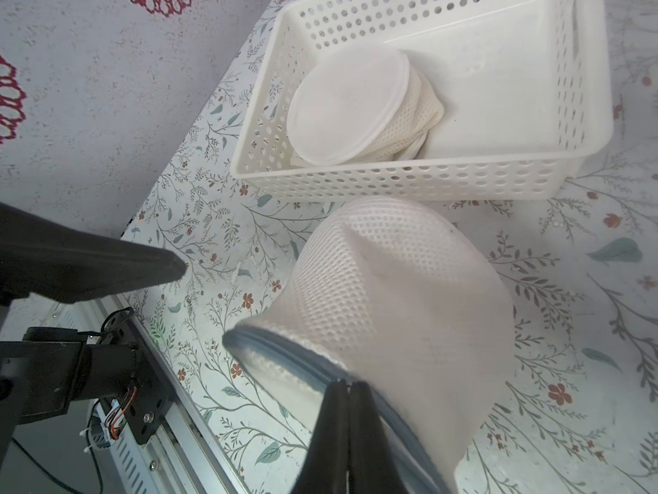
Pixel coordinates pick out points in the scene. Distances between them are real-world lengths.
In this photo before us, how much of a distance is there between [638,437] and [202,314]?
1.470 ft

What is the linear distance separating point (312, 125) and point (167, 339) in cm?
35.0

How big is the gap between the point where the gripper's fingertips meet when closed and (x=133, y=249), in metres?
0.102

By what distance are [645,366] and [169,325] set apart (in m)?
0.520

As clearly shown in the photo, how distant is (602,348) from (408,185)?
0.637 ft

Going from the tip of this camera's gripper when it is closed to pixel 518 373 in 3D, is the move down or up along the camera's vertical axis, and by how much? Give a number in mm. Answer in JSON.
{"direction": "down", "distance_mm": 46}

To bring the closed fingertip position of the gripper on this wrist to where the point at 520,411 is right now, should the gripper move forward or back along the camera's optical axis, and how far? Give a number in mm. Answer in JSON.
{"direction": "forward", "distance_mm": 112}

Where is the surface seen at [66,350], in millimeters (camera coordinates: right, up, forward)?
(-295, -108, 334)

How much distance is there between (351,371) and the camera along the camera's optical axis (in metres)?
0.110

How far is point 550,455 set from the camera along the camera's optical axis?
19.3cm

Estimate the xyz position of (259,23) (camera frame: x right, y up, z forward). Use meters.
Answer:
(-0.142, 0.429, 0.572)

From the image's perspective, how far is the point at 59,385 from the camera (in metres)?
0.329

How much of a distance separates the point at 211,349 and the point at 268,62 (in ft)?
1.174

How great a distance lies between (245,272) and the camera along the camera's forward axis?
1.272ft

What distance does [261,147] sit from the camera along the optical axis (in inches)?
13.89

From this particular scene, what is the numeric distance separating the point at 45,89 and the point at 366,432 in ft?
2.234

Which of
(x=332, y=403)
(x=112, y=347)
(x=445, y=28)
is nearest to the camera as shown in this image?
(x=332, y=403)

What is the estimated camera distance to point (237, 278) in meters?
0.391

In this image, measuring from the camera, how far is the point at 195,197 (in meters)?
0.492

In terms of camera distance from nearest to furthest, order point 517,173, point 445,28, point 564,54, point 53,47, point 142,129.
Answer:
1. point 517,173
2. point 564,54
3. point 445,28
4. point 53,47
5. point 142,129

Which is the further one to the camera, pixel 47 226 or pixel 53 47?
pixel 53 47

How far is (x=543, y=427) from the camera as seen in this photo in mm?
199

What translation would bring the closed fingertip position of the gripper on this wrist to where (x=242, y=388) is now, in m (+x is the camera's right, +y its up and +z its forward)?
(-0.107, -0.106, 0.239)

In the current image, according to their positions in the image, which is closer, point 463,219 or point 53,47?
point 463,219

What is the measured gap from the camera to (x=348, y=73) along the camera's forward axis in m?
0.318

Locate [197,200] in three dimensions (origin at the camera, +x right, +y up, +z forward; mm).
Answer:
(-222, 74, 485)
